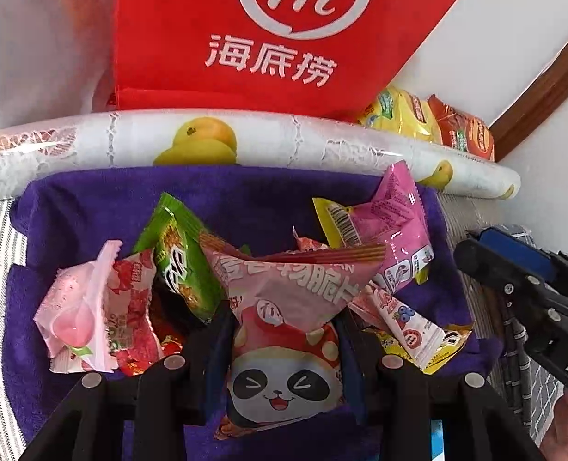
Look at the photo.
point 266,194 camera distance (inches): 8.1
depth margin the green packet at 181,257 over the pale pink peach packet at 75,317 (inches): 1.6
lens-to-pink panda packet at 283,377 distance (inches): 3.4
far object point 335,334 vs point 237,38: point 237,38
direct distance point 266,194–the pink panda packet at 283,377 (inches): 5.6
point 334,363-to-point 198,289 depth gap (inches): 1.7
